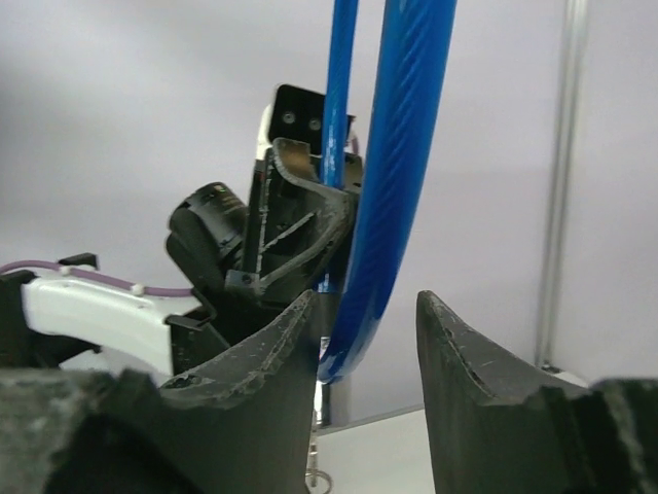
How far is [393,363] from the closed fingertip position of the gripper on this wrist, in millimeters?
771

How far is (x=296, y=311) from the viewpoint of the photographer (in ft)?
0.40

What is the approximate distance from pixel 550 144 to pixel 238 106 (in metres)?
0.61

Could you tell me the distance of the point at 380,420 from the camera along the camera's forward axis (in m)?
0.81

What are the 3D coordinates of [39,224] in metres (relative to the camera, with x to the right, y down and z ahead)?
(-0.402, -0.031, 0.653)

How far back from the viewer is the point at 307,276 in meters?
0.21

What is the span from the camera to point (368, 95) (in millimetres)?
736

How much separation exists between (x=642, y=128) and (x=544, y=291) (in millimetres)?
385

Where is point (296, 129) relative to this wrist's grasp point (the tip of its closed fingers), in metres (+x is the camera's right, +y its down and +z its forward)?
(-0.034, -0.097, 0.150)

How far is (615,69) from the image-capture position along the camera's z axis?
742 millimetres

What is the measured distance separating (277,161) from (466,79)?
645 mm

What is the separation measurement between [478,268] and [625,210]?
0.943 feet

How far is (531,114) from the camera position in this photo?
0.83 metres

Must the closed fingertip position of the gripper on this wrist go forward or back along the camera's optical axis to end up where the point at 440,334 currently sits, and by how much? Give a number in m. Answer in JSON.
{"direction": "back", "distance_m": 0.049}

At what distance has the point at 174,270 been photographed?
716 mm

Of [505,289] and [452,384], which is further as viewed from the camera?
[505,289]

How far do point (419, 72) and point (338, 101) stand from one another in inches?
6.04

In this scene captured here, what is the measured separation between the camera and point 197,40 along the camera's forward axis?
0.65 m

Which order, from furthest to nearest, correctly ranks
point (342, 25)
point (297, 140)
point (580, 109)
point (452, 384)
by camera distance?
point (580, 109) → point (297, 140) → point (342, 25) → point (452, 384)

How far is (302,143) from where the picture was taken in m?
0.27

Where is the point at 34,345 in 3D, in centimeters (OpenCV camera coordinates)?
(-27.7, 9.3, 44.2)

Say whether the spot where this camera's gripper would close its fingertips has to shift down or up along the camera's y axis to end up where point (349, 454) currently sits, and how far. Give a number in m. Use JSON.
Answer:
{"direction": "down", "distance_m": 0.326}

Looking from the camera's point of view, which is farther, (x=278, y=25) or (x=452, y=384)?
(x=278, y=25)

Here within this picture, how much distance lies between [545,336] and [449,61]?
63.1cm

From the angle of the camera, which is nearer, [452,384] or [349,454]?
[452,384]

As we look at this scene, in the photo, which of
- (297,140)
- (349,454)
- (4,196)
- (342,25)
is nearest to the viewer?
(342,25)

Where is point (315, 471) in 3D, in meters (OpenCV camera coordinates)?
(-0.020, 0.350, 0.691)
